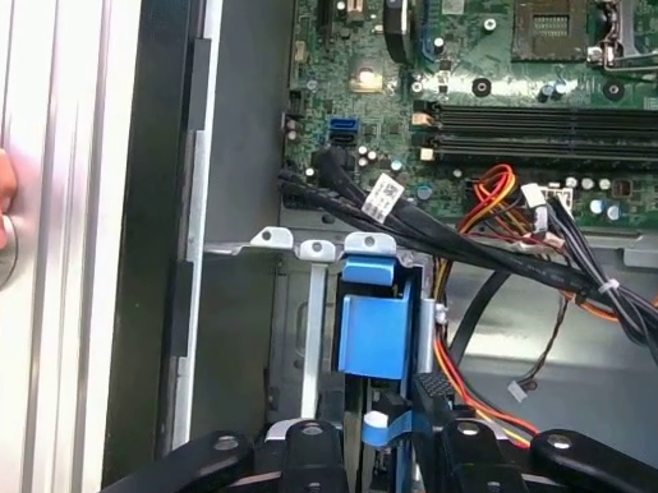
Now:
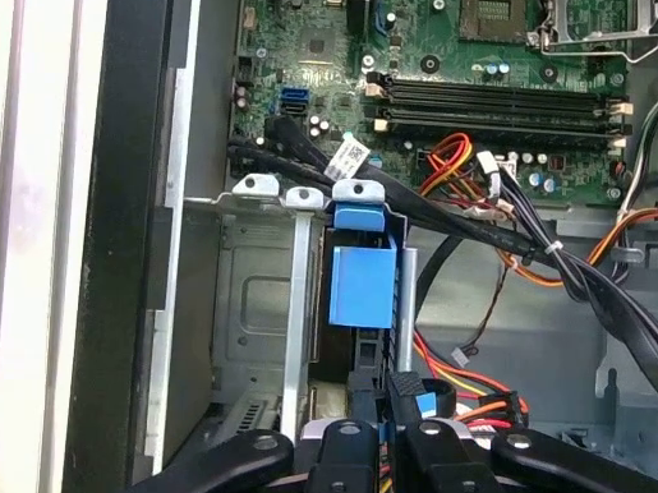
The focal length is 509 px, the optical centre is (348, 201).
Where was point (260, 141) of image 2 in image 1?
[309, 172]
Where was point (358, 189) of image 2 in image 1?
[369, 242]
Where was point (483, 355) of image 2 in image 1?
[542, 391]
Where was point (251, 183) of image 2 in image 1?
[267, 235]
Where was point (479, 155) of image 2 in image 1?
[524, 187]
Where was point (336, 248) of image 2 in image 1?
[346, 297]
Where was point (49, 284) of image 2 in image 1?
hidden
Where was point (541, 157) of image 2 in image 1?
[603, 183]
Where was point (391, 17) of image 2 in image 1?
[439, 42]
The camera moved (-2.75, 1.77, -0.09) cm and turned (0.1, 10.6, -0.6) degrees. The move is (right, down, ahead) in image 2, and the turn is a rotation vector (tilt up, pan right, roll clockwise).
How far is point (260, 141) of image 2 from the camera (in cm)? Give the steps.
Same point in image 1: (309, 172)
Lens distortion: small
Corrected for the turn = (309, 172) rotated by (-0.1, -10.6, 0.6) degrees = (212, 171)
Parallax in x = 212 − 260 = -48 px
Pixels from centre = 212 − 348 = -136 px
Depth = (focal length × move right − pixels from centre × move ahead) / parallax = (509 × (-2.75) − (-136) × (-0.09)) / (-48) = (-1399.75 − 12.24) / (-48) = -1411.99 / (-48) = 29.4 cm
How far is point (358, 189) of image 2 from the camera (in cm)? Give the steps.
Same point in image 1: (369, 242)
Lens distortion: small
Corrected for the turn = (369, 242) rotated by (-0.1, -10.6, 0.6) degrees = (274, 243)
Parallax in x = 274 − 358 = -84 px
Pixels from centre = 274 − 348 = -74 px
Depth = (focal length × move right − pixels from centre × move ahead) / parallax = (509 × (-2.75) − (-74) × (-0.09)) / (-84) = (-1399.75 − 6.66) / (-84) = -1406.41 / (-84) = 16.7 cm
